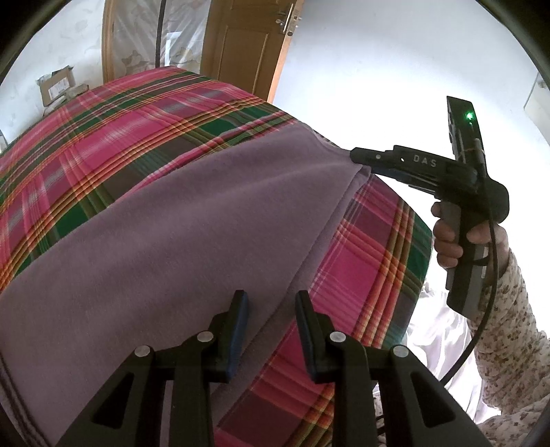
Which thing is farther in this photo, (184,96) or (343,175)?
(184,96)

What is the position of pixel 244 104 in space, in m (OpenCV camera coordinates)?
(-0.045, -0.220, 0.286)

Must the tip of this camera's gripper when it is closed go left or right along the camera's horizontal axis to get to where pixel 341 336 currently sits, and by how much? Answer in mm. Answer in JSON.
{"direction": "right", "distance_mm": 29}

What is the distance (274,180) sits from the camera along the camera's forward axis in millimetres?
182

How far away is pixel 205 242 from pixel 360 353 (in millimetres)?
115

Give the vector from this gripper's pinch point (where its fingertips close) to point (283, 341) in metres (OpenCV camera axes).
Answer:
(0.007, 0.030, -0.006)

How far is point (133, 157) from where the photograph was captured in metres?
0.18

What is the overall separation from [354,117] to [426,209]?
65.6cm

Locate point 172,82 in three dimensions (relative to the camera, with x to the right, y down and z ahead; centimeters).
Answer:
(-21.2, -33.6, 31.3)

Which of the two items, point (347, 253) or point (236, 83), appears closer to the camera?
point (347, 253)

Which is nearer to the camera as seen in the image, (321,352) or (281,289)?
(321,352)

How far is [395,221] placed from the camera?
0.704 feet

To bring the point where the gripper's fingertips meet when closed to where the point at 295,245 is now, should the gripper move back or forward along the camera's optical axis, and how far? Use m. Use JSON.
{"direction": "forward", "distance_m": 0.026}

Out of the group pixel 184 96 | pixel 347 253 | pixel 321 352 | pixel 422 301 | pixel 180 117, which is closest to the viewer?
pixel 321 352

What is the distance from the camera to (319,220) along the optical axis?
0.17 metres

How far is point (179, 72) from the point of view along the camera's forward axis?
0.36m

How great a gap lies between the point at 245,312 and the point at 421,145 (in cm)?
116.0

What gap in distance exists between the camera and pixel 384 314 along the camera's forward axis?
0.15 meters

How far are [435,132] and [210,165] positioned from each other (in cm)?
110.0

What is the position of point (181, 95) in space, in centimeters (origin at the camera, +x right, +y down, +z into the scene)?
(-15.7, -25.2, 27.6)

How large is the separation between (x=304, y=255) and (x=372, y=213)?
0.355ft

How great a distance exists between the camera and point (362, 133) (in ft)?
3.25

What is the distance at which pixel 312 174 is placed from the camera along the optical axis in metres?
0.20

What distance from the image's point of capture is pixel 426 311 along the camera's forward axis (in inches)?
14.76

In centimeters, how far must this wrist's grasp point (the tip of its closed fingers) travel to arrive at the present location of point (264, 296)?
0.5

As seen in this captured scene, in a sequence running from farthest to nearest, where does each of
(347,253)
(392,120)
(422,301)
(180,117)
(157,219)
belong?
(392,120) → (422,301) → (180,117) → (347,253) → (157,219)

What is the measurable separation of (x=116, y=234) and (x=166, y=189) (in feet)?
0.17
